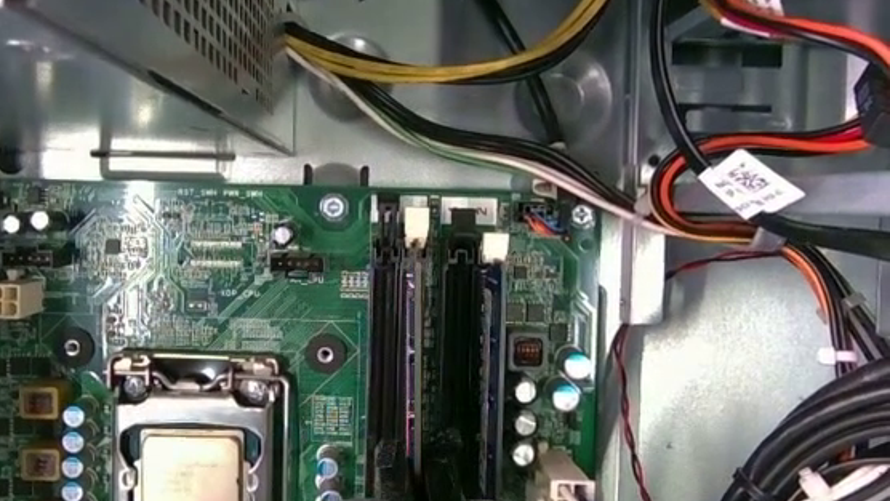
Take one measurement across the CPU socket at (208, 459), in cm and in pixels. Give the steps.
Actual size: about 5.1 cm
Edges: (113, 462), (289, 458)
Size in the image = sqrt((289 - 113)^2 + (462 - 458)^2) = 176 px
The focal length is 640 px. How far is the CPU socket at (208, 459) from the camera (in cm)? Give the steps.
Depth = focal length * actual size / size in the image = 640 * 5.1 / 176 = 18.5 cm
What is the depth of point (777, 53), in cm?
19.1
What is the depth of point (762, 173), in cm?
11.0
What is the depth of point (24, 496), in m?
0.19
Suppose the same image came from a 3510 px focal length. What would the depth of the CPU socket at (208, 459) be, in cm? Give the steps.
Depth = focal length * actual size / size in the image = 3510 * 5.1 / 176 = 101.7 cm
